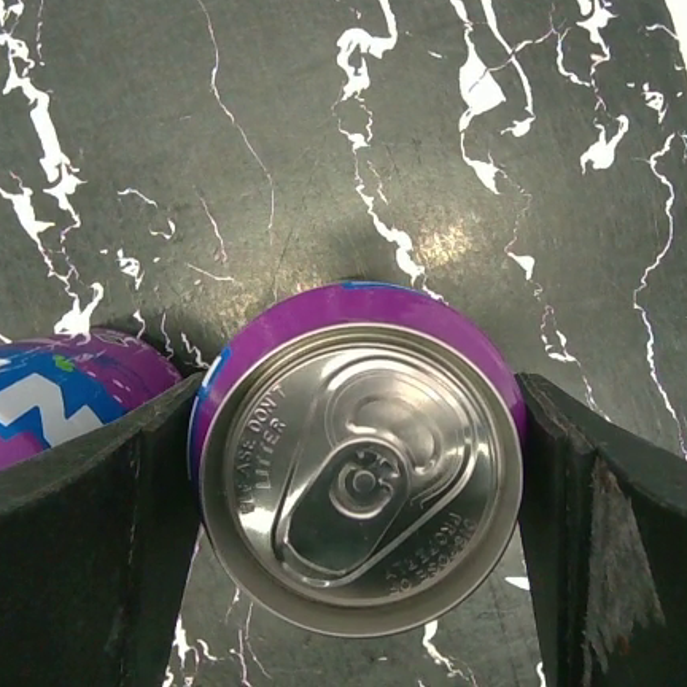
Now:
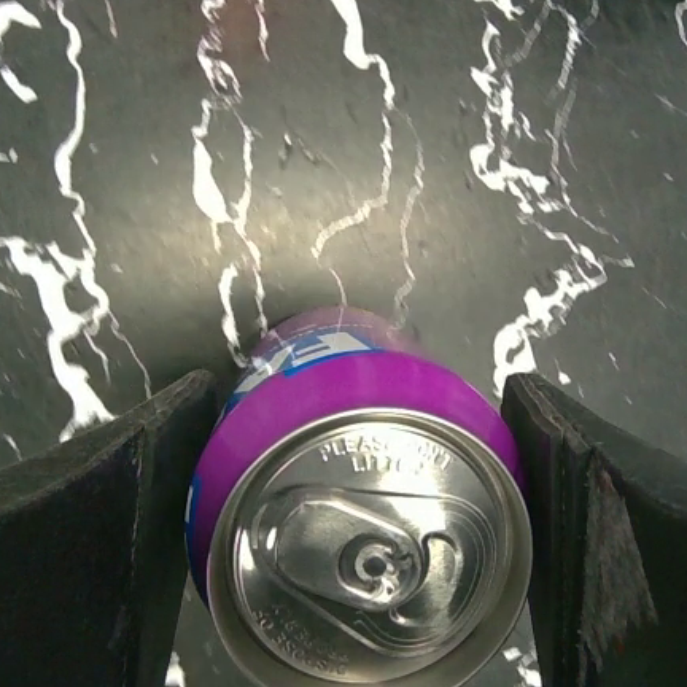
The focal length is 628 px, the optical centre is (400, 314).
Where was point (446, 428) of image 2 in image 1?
moved
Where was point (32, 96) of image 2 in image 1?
out of view
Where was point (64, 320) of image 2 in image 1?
out of view
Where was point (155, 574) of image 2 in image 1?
on the gripper
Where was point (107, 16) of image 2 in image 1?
out of view
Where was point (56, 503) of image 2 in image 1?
on the gripper
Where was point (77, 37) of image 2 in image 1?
out of view
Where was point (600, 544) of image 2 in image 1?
on the gripper
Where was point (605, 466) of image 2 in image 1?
on the gripper
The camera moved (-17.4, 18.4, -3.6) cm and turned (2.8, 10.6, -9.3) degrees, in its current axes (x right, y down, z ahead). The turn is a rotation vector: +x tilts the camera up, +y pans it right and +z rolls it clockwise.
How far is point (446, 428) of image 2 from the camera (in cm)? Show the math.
Match in image 1: it moved, so can't triangulate
Depth by eye ≈ 10.5 cm
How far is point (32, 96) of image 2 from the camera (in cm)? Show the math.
Match in image 1: out of view, so can't triangulate
Depth by eye ≈ 19.5 cm
